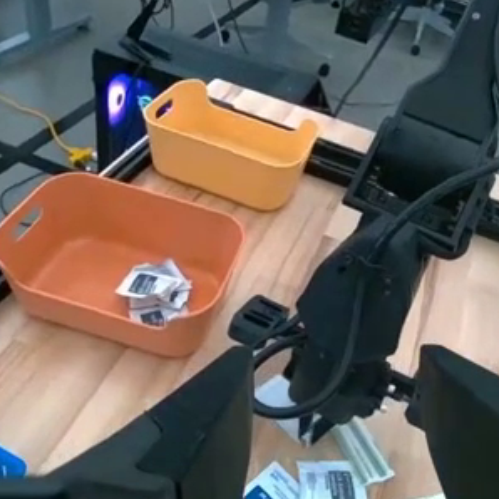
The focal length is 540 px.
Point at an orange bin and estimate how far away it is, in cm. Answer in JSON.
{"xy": [106, 226], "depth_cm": 56.8}
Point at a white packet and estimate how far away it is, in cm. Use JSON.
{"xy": [332, 486], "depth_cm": 43.7}
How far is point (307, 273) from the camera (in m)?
0.616
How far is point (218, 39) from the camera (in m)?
2.817
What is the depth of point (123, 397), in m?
0.461
